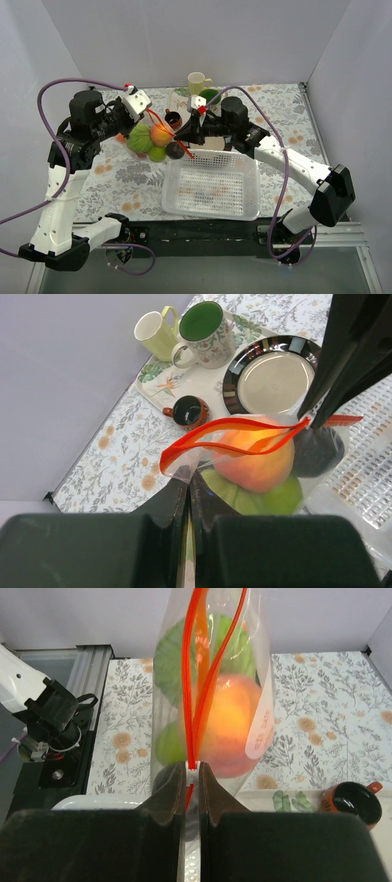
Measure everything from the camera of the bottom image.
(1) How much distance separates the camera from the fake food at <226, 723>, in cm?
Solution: 15.5
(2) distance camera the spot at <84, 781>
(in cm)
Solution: 45.3
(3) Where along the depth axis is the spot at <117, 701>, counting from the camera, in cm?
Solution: 56.2
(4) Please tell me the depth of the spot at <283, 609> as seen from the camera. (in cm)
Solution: 59.9
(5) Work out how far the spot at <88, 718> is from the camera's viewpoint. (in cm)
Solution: 52.4
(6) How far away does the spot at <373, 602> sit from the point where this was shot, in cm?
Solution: 60.1
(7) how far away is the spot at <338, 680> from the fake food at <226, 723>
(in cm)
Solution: 59.0
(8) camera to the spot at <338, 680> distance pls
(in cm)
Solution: 61.2
